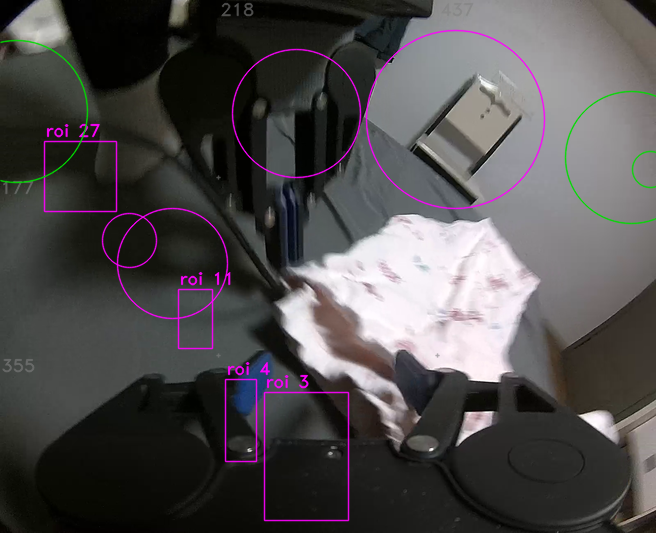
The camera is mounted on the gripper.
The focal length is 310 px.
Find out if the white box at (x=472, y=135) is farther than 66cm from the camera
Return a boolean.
true
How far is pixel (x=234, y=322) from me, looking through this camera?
19.3cm
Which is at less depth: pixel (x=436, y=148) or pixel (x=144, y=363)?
pixel (x=144, y=363)
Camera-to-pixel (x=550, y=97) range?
114.1cm
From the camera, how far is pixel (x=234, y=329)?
19.0cm
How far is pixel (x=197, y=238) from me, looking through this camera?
21.5cm
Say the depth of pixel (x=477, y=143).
141.8cm
